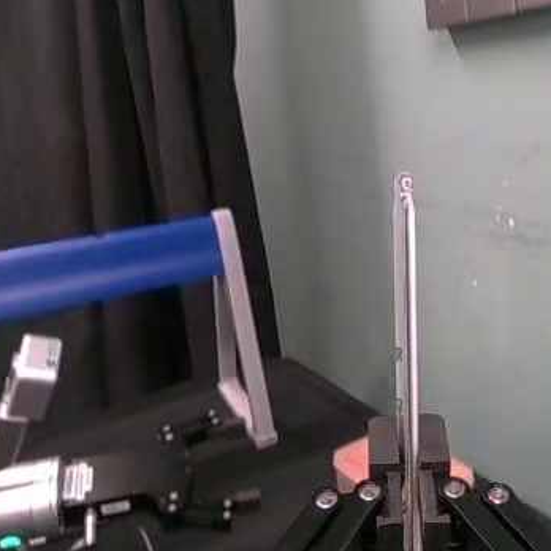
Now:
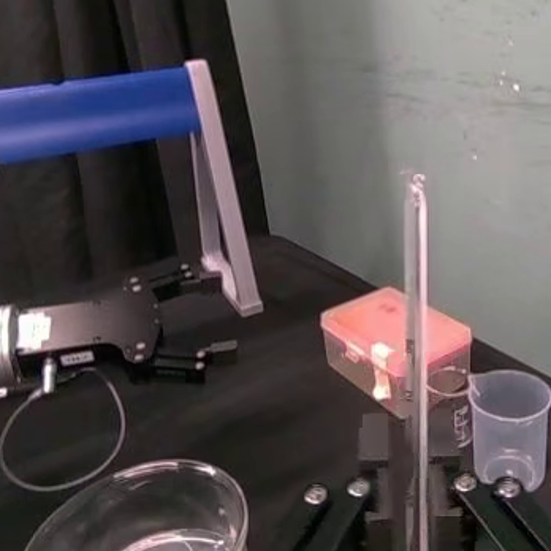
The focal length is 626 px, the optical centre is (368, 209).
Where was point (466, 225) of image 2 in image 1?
[468, 347]
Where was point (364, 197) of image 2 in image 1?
[371, 313]
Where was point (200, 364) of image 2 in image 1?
[227, 514]
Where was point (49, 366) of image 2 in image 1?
[91, 516]
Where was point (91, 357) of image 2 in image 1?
[127, 506]
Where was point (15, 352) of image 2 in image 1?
[61, 503]
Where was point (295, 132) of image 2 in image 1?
[304, 247]
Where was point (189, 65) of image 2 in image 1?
[215, 215]
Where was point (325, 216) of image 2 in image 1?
[332, 328]
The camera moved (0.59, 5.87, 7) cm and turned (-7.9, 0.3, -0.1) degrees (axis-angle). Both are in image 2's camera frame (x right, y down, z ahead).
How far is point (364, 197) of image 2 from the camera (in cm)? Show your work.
Match in image 1: (371, 313)
Lens distortion: small
Without the rotation = (371, 313) rotated by (7.9, -0.3, 0.1) degrees = (368, 226)
Disparity in y = 226 - 197 = 29 px
Pixels from centre = 226 - 209 = 17 px
Depth = (focal length · move down - pixels from centre · move ahead) / disparity = (626 · 5.87 - 17 · 7) / 29 = (3674.62 - 119) / 29 = 3555.62 / 29 = 122.6 cm
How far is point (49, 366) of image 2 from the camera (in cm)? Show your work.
Match in image 1: (91, 516)
Lens distortion: small
Without the rotation = (91, 516) rotated by (7.9, -0.3, 0.1) degrees = (102, 415)
Disparity in x = 102 - 49 = 53 px
Pixels from centre = 102 - 368 = -266 px
Depth = (focal length · move right - pixels from centre · move ahead) / disparity = (626 · 0.59 - (-266) · 7) / 53 = (369.34 - (-1862)) / 53 = 2231.34 / 53 = 42.1 cm
